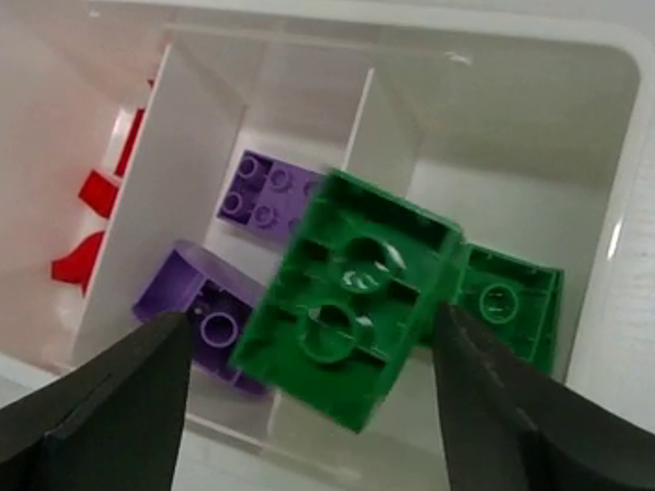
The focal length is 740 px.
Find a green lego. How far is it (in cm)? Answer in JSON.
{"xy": [330, 333], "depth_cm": 19.5}
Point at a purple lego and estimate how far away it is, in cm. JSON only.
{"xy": [268, 194], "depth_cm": 29.5}
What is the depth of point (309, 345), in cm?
19.3
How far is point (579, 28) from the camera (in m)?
0.194
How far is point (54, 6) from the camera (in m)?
0.282
